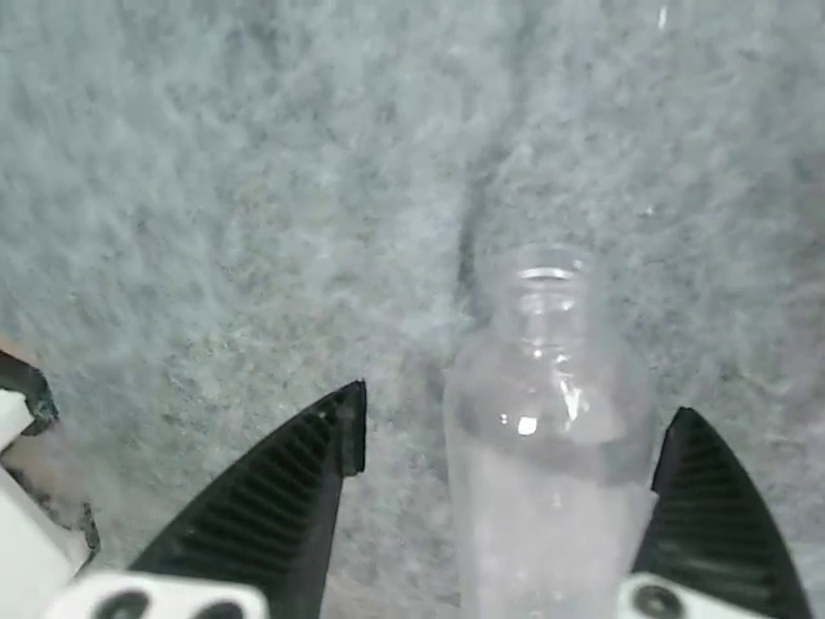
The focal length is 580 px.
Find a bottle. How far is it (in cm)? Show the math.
Pixel: (551, 419)
Endpoints: (446, 432), (654, 432)
Span in pixels = 654 - 446 = 208 px
Real span ≈ 5.2 cm
Depth = focal length * real span / span in pixels = 580 * 5.2 / 208 = 14.5 cm
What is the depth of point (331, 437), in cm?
11.2
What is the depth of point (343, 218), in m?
0.128
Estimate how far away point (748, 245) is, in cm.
12.3
